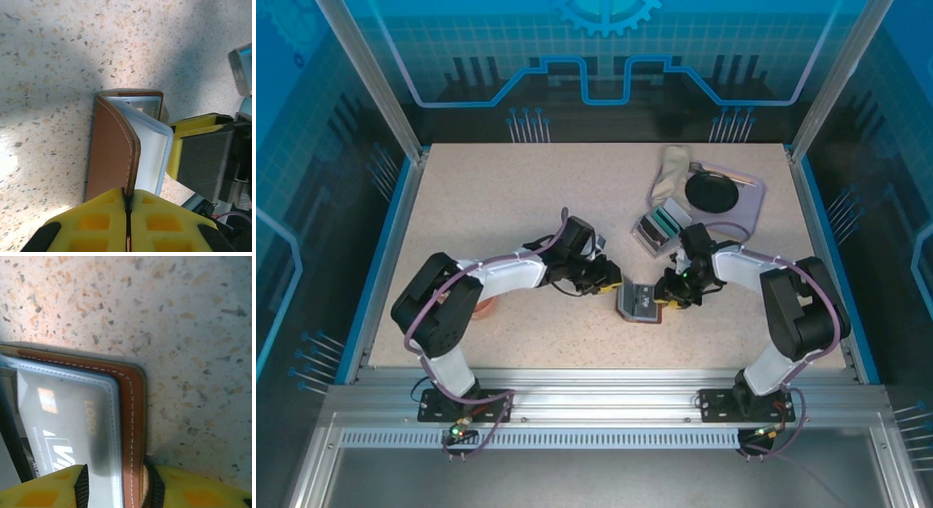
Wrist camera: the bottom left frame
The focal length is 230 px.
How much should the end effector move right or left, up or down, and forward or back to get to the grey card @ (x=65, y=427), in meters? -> Left by 0.022 metres, then up by 0.018 metres, then forward by 0.010 metres
